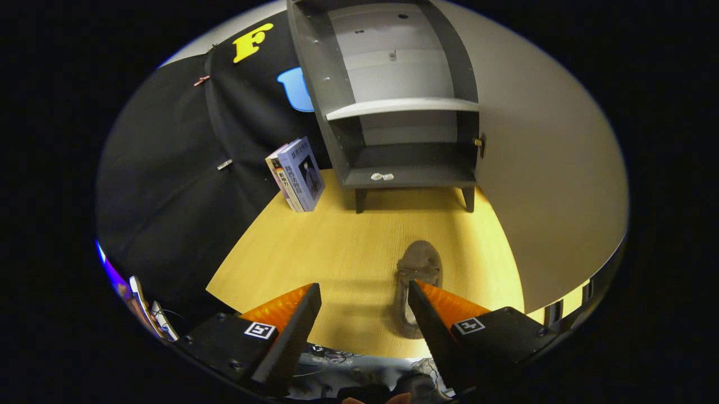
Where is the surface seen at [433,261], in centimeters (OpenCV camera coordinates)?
(12.6, 10.9, 30.4)

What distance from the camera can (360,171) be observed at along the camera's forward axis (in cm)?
48.0

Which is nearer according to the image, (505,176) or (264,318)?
(264,318)

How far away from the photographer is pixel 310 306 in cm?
11.1

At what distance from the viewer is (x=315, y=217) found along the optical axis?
0.569 meters

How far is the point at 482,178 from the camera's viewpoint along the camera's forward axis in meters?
0.316

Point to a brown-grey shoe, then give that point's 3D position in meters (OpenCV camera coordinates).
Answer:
[418,269], at (0.096, 0.122, 0.299)

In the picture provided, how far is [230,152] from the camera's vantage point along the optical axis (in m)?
0.712

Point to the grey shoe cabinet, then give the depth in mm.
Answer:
(393,106), 290 mm

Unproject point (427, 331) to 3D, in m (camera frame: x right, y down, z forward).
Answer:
(0.041, 0.091, 0.089)

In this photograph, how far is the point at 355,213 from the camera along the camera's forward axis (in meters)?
0.540

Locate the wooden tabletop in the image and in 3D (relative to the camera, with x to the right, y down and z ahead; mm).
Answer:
[337, 253], at (-66, 124, 436)

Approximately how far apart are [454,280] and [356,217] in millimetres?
325

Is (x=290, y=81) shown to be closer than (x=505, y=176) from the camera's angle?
No

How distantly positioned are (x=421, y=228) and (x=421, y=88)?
50.3 cm

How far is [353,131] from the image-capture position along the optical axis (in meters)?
0.502

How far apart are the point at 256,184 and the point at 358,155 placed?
0.627 meters

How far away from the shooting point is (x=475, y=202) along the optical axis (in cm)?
45.9

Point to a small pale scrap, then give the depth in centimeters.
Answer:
[382,177], 43.6 centimeters

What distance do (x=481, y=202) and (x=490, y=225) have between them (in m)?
0.101

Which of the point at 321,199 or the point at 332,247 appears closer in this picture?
the point at 332,247
